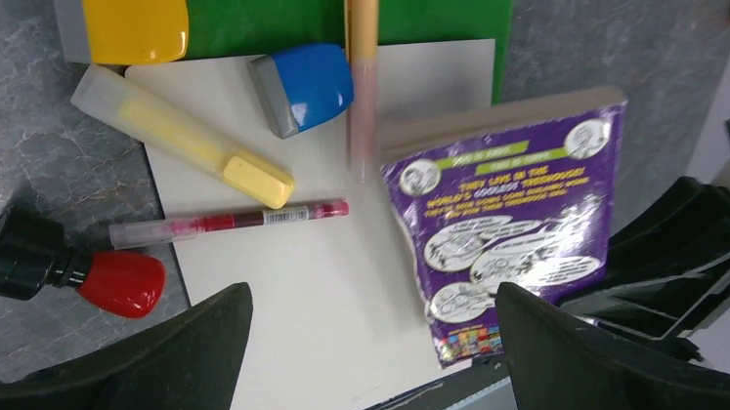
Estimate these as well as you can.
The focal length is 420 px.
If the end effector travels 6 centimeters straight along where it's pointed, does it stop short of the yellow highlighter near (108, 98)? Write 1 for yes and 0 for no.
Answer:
1
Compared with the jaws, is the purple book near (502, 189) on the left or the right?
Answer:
Right for the purple book near (502, 189).
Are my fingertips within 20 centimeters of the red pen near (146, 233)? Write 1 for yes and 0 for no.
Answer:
1
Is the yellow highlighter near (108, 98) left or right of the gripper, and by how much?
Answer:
Something like 12.4 centimeters to the left.
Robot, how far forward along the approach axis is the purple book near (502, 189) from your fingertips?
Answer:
Looks like 9.5 centimeters.
